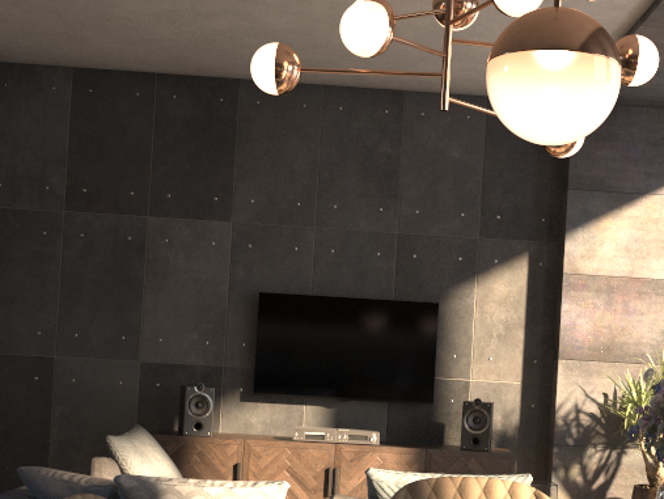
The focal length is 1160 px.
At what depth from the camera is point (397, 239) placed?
826cm

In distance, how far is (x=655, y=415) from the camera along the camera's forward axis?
201cm

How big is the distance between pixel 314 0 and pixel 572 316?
2959mm

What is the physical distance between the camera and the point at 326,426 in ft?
26.7

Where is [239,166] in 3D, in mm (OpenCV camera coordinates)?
(-650, -574, 8322)

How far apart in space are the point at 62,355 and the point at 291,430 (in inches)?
66.1

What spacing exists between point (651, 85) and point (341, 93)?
7.14 ft

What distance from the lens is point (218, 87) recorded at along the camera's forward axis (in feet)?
27.5

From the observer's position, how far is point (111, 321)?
324 inches

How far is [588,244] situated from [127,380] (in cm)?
337

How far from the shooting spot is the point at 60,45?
7.84 metres

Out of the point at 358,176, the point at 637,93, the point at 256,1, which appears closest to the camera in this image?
the point at 256,1

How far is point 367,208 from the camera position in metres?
8.29

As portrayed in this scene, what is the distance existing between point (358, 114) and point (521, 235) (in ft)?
4.75

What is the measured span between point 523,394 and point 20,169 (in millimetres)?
3873

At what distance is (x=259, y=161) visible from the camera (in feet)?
27.3

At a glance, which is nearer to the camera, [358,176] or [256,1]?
[256,1]

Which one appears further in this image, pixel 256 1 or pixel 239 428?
pixel 239 428

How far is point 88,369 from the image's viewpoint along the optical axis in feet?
26.9

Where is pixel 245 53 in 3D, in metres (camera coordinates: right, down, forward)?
(-0.55, -1.26, 7.68)

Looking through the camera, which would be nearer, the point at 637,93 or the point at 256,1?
the point at 256,1

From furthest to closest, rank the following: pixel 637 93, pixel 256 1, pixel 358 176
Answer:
pixel 358 176
pixel 637 93
pixel 256 1

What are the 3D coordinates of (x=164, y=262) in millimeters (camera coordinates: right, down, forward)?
(-1174, 99, 8269)
